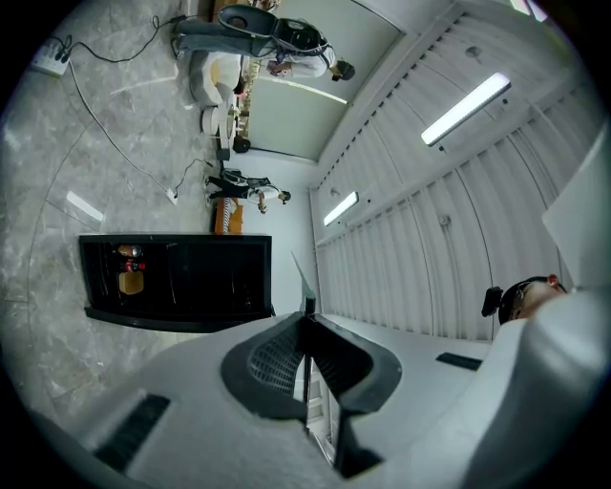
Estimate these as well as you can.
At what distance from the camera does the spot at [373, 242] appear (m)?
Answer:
2.34 metres
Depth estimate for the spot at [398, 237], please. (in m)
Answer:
1.87 metres
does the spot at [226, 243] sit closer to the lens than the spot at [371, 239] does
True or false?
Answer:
true
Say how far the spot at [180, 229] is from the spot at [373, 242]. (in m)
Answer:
2.89 metres
